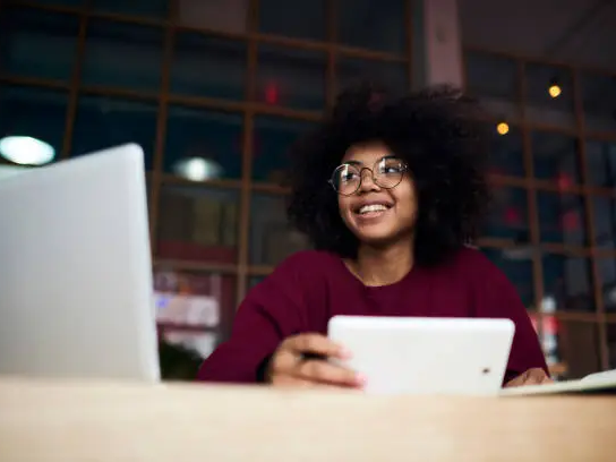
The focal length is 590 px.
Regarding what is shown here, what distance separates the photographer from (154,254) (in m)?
2.40

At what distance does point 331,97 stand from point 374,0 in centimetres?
64

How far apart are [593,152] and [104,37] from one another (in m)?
2.57

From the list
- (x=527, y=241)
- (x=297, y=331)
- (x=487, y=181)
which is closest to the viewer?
(x=297, y=331)

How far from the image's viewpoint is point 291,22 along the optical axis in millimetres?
2897

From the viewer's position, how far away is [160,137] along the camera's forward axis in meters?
2.56

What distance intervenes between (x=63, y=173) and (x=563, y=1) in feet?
10.9

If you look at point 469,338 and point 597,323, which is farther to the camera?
point 597,323

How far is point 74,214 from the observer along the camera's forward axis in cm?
45

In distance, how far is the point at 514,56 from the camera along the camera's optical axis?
10.5 feet

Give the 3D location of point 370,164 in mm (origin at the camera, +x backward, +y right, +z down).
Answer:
(-1329, 141, -149)

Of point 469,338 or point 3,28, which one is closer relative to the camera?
point 469,338

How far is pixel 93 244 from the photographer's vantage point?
440 millimetres

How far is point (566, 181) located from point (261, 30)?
176 cm

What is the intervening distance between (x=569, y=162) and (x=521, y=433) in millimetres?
3104

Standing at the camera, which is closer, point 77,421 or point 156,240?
point 77,421

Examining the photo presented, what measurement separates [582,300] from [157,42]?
7.91ft

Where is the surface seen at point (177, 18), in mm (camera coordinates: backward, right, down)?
(-2685, -589, -957)

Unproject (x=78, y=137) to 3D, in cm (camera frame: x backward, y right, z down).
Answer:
(-249, -96, -39)

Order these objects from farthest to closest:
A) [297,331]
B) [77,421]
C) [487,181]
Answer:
[487,181]
[297,331]
[77,421]

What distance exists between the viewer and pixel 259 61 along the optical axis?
9.23 feet

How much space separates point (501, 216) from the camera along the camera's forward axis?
2957mm

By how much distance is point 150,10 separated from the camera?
269cm
